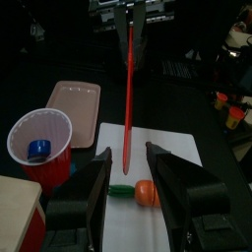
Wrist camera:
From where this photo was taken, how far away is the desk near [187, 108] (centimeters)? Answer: 59.2 centimeters
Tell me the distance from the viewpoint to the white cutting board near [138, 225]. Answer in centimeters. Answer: 31.8 centimeters
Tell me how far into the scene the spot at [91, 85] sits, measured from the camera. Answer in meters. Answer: 0.590 meters
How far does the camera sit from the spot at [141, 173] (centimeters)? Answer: 40.4 centimeters
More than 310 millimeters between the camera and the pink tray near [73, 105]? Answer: yes
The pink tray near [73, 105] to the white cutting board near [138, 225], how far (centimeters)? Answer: 36.4 centimeters
